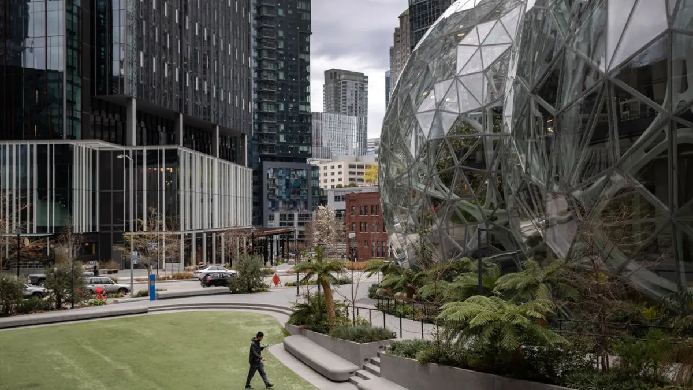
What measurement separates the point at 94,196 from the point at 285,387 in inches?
2150

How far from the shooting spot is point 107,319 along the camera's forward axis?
29156mm

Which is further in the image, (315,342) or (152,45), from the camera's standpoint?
(152,45)

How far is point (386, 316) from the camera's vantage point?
26.5m

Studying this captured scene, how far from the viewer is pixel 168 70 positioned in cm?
7094

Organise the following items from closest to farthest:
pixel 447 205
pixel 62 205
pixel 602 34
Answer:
1. pixel 602 34
2. pixel 447 205
3. pixel 62 205

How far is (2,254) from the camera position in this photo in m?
45.6

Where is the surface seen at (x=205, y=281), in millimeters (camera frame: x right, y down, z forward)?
(-10168, 6196, 43969)

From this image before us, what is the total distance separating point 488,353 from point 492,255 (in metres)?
12.4

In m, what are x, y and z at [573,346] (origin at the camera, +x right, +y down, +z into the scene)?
(5.25, 3.49, 14.09)

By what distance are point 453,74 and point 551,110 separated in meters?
12.9

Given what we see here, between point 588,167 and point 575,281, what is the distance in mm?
3016

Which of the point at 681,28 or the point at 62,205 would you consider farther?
the point at 62,205

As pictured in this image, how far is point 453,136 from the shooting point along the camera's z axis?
28.9m

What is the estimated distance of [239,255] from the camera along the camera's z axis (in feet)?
144

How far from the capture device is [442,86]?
31.0 metres

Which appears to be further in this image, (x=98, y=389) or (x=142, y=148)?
(x=142, y=148)

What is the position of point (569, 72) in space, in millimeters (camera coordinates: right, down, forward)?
(6267, -3446, 17188)

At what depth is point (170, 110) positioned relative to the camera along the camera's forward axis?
72812 millimetres

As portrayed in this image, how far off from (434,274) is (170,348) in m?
10.6

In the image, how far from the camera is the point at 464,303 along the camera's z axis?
14414mm

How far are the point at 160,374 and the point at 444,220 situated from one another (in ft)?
49.6

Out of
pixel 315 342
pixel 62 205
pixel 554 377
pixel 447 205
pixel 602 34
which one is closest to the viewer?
pixel 554 377
